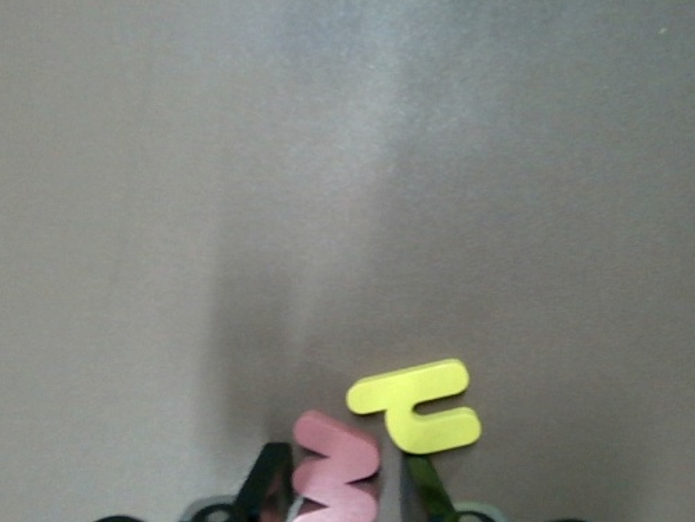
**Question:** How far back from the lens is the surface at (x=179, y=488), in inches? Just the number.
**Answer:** 6.3

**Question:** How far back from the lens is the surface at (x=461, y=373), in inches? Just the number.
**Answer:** 5.6

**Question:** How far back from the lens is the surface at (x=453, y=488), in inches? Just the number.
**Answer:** 5.9

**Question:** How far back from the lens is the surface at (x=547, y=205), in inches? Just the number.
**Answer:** 5.8

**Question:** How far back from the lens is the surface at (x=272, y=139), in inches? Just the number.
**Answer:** 6.2

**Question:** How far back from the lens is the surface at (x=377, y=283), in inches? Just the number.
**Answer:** 6.0

